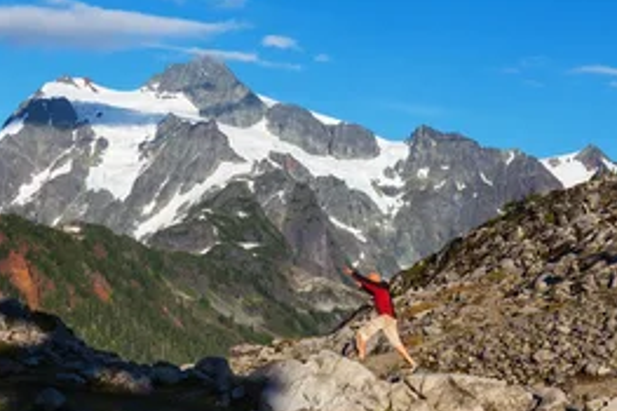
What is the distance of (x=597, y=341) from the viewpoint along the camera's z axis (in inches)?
2549

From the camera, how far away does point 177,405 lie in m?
64.5

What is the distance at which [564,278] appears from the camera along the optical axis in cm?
7662

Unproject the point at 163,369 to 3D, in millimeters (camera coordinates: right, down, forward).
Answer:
(-9370, 10653, 70910)

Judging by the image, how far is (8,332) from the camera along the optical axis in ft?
240

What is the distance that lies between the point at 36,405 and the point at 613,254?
40339mm

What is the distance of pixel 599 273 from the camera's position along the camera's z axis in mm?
73402

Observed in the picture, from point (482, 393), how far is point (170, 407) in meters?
18.8

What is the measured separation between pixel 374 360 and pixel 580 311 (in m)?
13.7

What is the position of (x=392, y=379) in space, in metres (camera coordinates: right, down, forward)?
(4.70, 9.68, 60.22)

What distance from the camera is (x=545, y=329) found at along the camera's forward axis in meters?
67.9

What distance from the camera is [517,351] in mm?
66518

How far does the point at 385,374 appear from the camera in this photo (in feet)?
215

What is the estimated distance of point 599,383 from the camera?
60192 millimetres

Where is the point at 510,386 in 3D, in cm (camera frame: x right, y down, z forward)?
(1063, 951, 5655)
